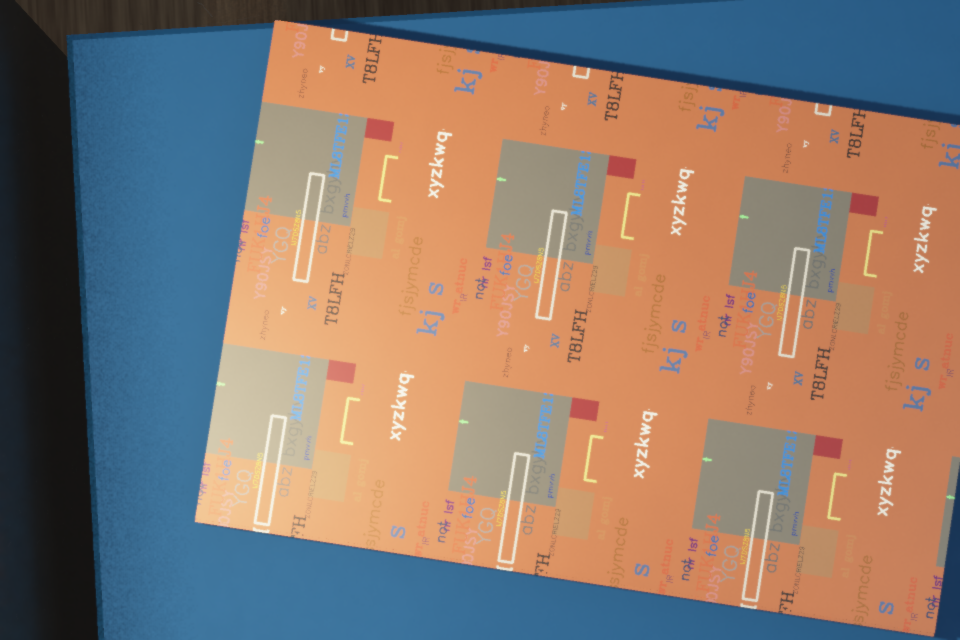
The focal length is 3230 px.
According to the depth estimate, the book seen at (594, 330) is 94.6cm from the camera.
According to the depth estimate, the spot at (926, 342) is 94.6cm from the camera.
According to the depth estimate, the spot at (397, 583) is 95.4cm from the camera.
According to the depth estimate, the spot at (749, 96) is 95.0cm from the camera.
